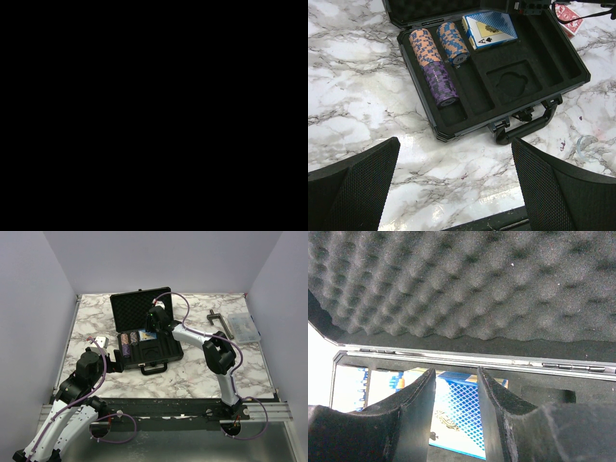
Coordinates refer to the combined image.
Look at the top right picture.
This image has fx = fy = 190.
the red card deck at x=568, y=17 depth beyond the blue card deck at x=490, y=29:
11.4 centimeters
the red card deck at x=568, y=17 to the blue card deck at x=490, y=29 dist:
25.4 centimeters
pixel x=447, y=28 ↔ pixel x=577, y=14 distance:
36.1 centimeters
